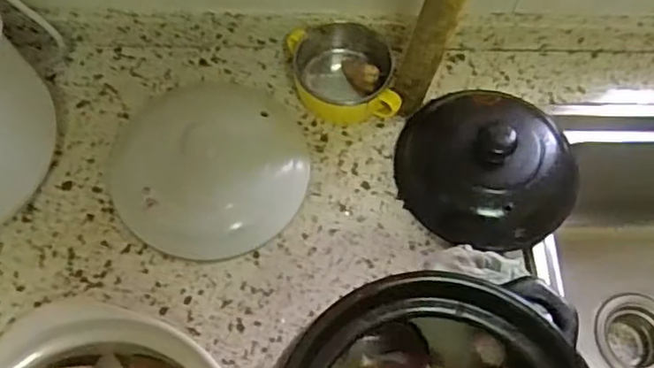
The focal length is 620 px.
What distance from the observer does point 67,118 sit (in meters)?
0.613

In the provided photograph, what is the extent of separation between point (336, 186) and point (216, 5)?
8.53 inches

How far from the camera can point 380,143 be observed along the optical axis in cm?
62.1

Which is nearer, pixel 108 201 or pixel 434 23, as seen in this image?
pixel 434 23

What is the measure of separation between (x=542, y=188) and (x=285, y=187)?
0.794 feet

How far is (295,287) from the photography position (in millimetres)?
553

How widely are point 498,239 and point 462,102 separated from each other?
5.33 inches

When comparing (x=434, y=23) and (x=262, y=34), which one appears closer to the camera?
(x=434, y=23)

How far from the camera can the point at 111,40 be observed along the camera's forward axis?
2.112 ft

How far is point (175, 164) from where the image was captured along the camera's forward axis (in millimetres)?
559

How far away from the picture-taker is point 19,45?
0.645 metres

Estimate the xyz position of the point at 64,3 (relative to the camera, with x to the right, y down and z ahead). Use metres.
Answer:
(-0.257, -0.177, 0.613)

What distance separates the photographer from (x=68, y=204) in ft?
1.905

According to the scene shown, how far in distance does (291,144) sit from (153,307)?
197mm

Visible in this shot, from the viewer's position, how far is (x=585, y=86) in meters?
0.668

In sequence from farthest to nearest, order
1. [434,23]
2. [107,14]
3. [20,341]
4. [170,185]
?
[107,14], [170,185], [434,23], [20,341]

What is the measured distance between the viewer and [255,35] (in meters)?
0.652

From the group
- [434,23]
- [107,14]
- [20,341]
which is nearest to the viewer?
[20,341]

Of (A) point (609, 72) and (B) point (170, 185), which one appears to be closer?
(B) point (170, 185)

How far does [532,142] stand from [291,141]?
228 mm

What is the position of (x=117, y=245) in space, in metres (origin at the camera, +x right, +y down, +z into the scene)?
(-0.189, 0.055, 0.563)

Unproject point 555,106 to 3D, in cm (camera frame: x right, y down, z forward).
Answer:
(24.1, -8.2, 65.9)

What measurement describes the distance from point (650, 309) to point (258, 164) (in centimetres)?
52.9
